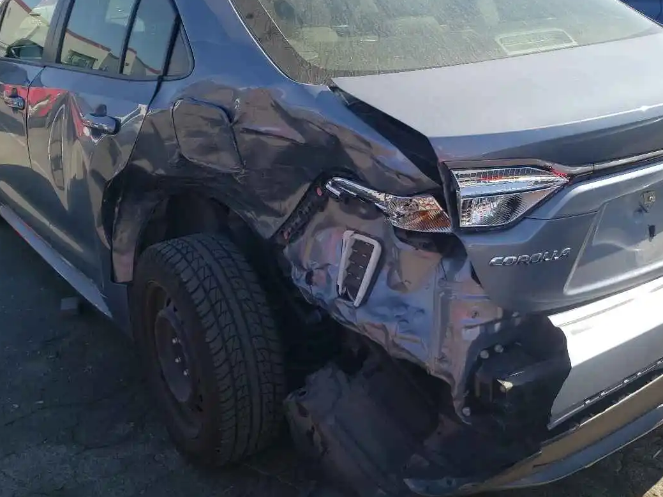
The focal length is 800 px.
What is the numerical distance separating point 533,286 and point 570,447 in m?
0.46

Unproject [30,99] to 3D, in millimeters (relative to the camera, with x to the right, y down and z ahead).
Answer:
(-1336, -662, 3656)

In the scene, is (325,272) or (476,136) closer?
(476,136)

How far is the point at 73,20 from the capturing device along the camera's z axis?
346 centimetres

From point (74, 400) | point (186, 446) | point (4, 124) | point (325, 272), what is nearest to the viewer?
point (325, 272)

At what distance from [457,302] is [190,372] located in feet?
3.63

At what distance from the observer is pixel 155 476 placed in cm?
279

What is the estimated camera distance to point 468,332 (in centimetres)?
184

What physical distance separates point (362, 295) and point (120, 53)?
61.4 inches

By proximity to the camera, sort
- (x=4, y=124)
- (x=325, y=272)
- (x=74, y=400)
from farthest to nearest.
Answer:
(x=4, y=124) > (x=74, y=400) > (x=325, y=272)

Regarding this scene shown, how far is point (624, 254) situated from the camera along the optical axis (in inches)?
79.3

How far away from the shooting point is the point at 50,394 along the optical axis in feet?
11.0

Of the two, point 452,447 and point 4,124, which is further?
point 4,124

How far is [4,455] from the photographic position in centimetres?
295

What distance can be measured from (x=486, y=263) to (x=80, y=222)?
82.9 inches

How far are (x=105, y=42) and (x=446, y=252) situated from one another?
75.0 inches

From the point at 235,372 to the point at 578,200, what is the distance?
115 cm

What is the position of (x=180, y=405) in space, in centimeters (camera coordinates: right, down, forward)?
(-52, 54, 281)

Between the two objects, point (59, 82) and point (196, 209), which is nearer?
point (196, 209)

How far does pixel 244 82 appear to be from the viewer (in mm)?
2339

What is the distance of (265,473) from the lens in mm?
2754

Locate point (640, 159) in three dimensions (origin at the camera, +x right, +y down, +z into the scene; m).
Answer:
(0.79, -0.23, 1.98)

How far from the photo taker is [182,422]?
9.17 feet
